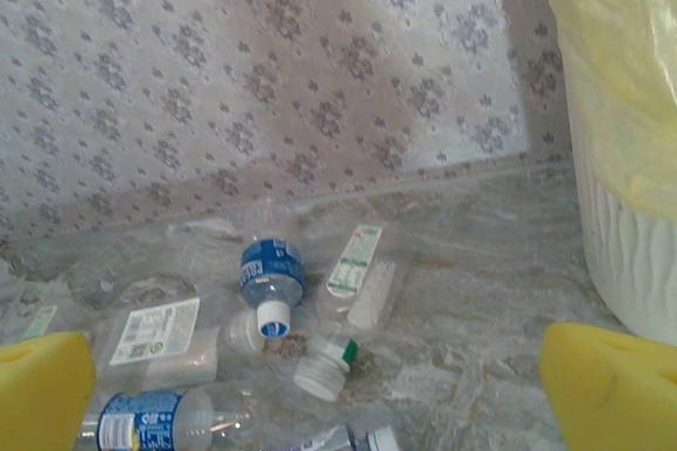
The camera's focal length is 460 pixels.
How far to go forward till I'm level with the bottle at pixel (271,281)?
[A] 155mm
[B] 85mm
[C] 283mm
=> [C] 283mm
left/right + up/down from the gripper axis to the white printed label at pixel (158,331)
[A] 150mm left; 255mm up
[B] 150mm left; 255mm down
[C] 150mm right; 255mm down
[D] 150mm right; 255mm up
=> [B] 150mm left; 255mm down
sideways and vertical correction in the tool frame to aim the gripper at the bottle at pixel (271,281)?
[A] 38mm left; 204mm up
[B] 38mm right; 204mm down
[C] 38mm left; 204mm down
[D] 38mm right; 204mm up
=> [C] 38mm left; 204mm down
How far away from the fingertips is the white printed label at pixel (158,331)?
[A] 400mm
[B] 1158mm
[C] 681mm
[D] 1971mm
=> [A] 400mm
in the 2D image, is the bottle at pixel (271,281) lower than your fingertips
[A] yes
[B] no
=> [B] no
